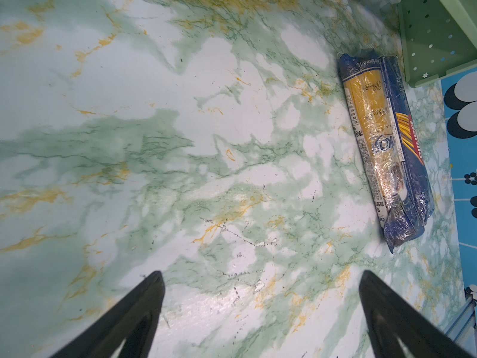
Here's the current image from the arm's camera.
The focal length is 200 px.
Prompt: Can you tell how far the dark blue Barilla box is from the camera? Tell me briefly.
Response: Depth: 12.5 inches.

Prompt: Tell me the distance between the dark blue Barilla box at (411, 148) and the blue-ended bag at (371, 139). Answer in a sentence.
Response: It's about 3.3 inches.

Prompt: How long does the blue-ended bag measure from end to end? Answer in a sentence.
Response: I'd guess 10.3 inches.

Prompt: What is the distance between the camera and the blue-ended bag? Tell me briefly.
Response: Around 11.4 inches.

